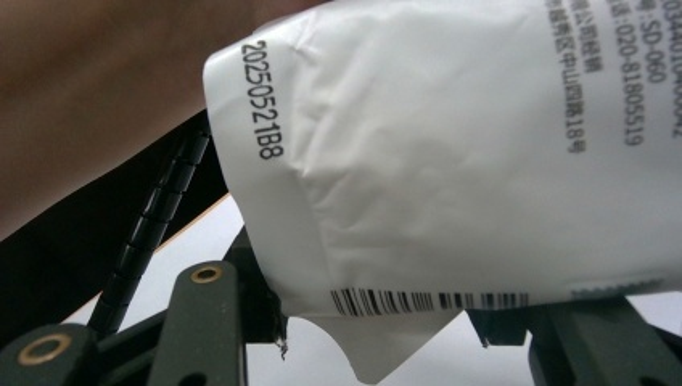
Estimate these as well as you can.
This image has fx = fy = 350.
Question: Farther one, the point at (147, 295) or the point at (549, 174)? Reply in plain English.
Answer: The more distant is the point at (147, 295).

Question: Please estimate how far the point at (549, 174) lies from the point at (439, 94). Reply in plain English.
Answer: About 2.3 cm.

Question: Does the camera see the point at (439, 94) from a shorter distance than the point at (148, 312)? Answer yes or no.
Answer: Yes

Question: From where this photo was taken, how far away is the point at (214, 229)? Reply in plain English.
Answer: Roughly 40.4 cm from the viewpoint.

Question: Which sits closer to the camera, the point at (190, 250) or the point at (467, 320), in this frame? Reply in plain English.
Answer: The point at (467, 320) is nearer the lens.

